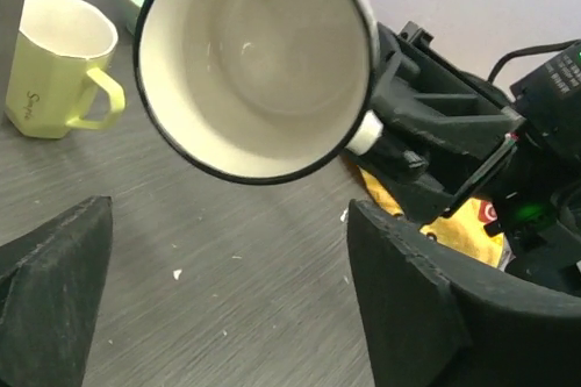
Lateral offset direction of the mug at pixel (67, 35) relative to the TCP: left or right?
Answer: Left.
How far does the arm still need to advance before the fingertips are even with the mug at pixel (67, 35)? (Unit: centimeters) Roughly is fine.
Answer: 25 cm.
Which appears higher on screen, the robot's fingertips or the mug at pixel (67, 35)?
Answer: The mug at pixel (67, 35).
